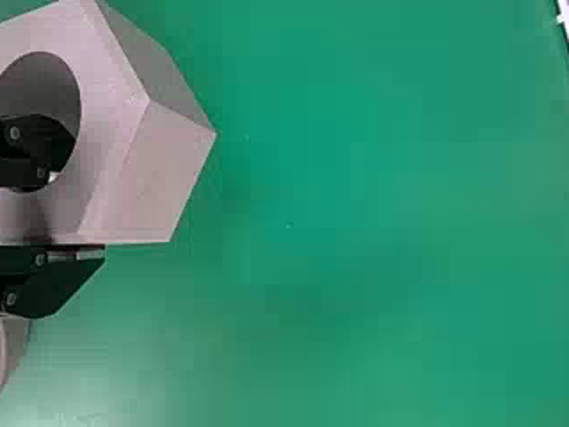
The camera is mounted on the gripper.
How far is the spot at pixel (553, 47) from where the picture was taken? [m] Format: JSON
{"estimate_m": 0.377}
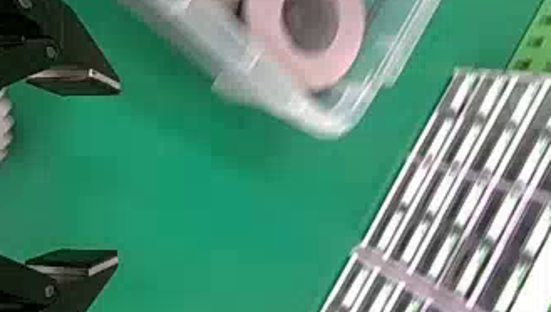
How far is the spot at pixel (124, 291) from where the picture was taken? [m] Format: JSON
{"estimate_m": 0.347}
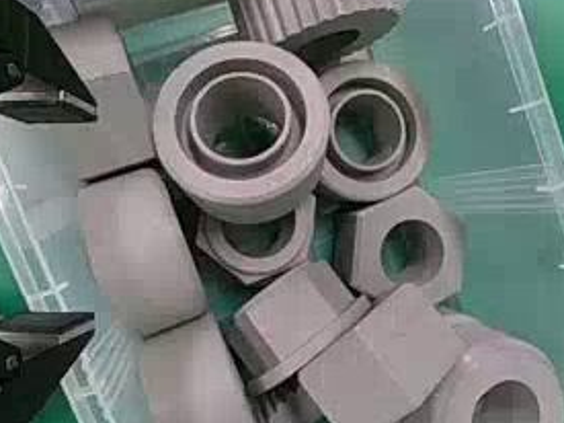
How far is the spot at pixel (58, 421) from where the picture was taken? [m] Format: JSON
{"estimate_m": 0.324}
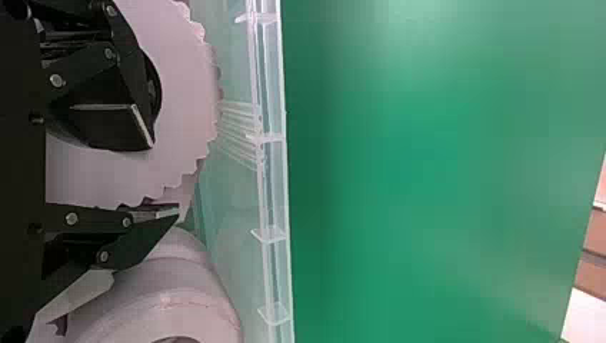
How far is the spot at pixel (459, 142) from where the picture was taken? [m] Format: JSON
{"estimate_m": 0.439}
